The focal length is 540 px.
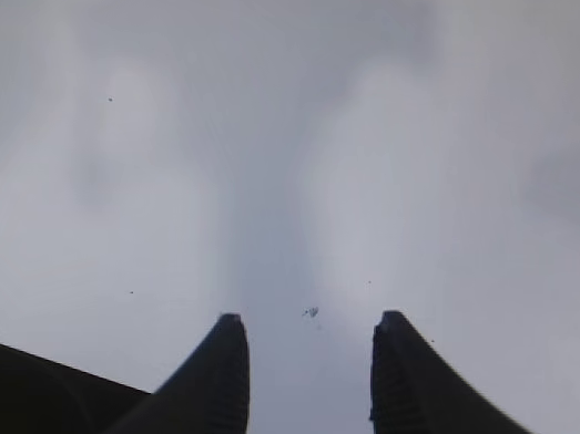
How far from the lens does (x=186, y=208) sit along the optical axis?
0.912 ft

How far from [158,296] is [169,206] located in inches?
1.89

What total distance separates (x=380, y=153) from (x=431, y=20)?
67 mm

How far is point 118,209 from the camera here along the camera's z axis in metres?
0.279

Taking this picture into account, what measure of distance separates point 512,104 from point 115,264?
21.5 cm

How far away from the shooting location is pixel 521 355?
0.288m

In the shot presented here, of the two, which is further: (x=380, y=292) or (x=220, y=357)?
(x=380, y=292)

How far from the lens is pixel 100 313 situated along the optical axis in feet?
0.949

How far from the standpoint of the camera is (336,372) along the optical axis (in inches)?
11.52

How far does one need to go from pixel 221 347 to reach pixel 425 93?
0.658ft

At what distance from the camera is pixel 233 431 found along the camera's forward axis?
0.099 m

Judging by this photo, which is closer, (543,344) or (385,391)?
(385,391)

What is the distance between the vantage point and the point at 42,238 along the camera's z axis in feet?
0.928

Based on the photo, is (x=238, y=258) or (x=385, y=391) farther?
(x=238, y=258)

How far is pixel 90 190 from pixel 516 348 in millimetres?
235

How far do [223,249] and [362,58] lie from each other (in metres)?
0.118

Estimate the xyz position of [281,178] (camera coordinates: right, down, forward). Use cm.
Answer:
(-0.4, -1.9, 27.4)

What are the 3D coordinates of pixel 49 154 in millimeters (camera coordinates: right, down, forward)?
(-118, -31, 275)

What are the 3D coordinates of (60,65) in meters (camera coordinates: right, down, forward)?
(-0.110, -0.073, 0.267)

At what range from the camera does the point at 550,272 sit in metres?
0.278

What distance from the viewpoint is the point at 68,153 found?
0.901ft
